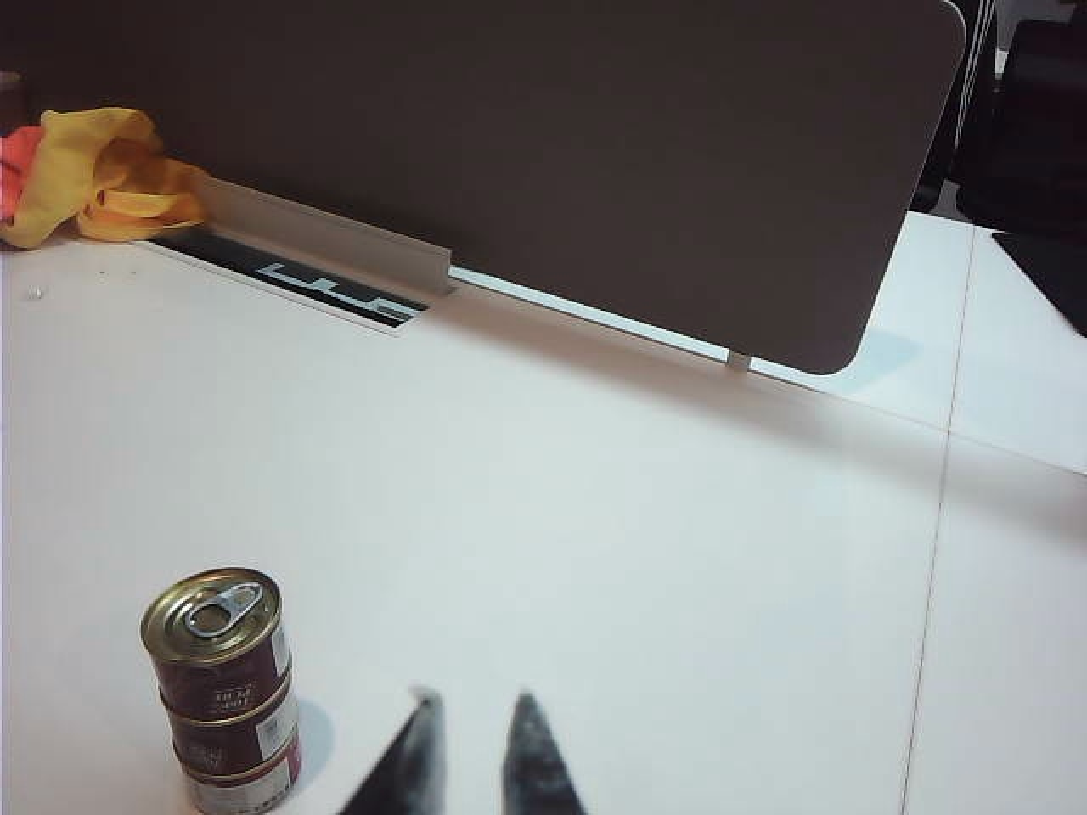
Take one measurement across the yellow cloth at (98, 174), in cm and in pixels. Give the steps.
Physical span ≈ 14.4 cm
Endpoints: (94, 110), (103, 240)
Span in the image = sqrt((103 - 94)^2 + (240 - 110)^2) = 130 px
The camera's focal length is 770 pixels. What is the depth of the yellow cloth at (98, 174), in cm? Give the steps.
Distance from the camera = focal length * physical span / span in the image = 770 * 14.4 / 130 = 85.3 cm
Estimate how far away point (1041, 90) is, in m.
2.344
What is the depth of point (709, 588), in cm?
51.3
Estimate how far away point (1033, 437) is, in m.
0.720
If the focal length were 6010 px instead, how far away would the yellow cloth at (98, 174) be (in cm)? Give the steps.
Distance from the camera = focal length * physical span / span in the image = 6010 * 14.4 / 130 = 665.7 cm
